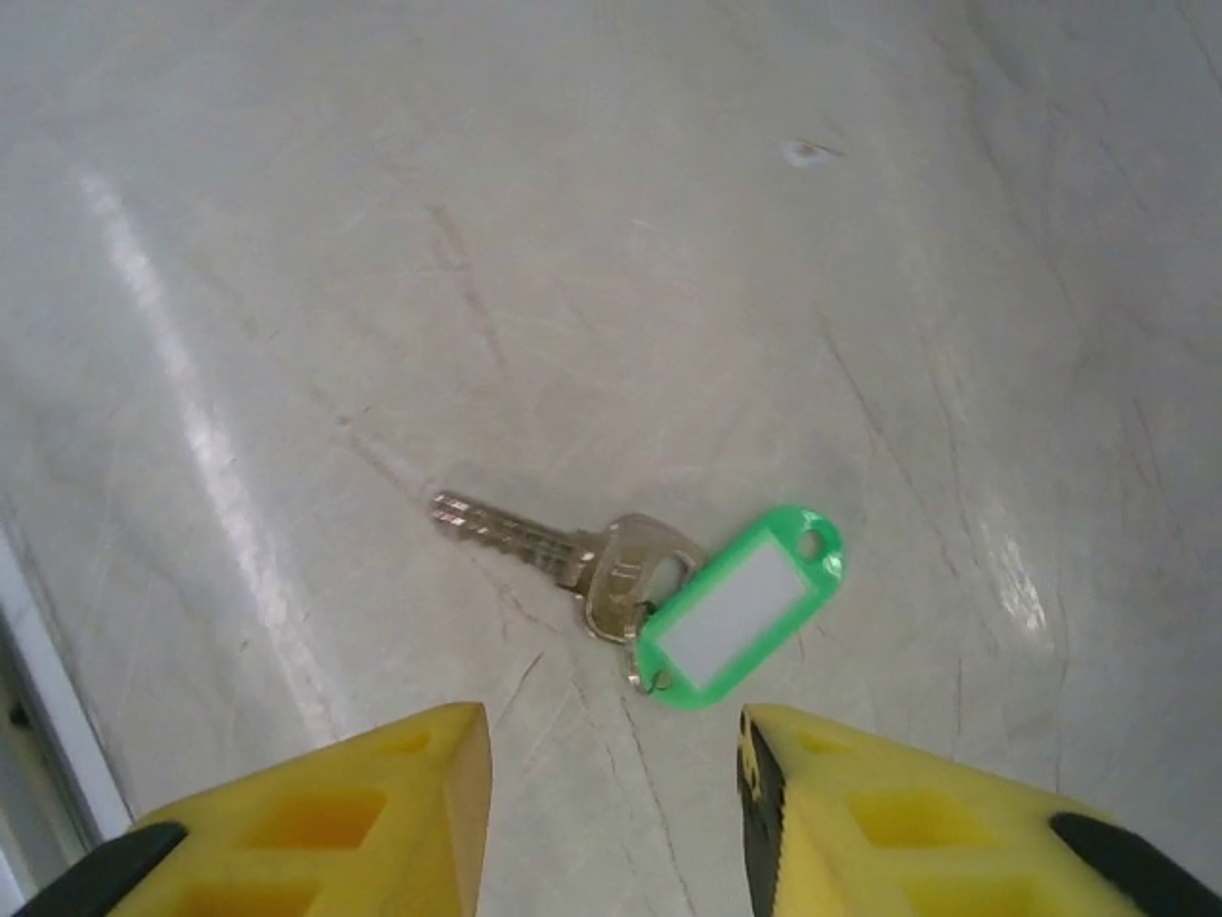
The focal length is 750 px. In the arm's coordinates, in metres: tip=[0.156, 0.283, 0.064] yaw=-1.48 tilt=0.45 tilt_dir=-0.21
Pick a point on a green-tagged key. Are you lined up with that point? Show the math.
Green-tagged key: pixel (615, 568)
Where the gripper would land: (573, 634)
Error right in the picture ≈ 0.008 m
Error up in the picture ≈ 0.013 m
Picture right, in the arm's axes = (cos(yaw), sin(yaw)) = (cos(-1.48), sin(-1.48)) = (0.091, -0.996)
Picture up, in the arm's axes = (-sin(yaw), cos(yaw)) = (0.996, 0.091)
Move = error right × picture right + error up × picture up = 0.008 × (0.091, -0.996) + 0.013 × (0.996, 0.091) = (0.014, -0.007) m
Target = tip + move = (0.156, 0.283) + (0.014, -0.007) = (0.170, 0.276) m
Distance to move = √(0.014² + (-0.007)²) = 0.016 m
Lined up (within 0.02 m)? 0.016 < 0.02, so yes
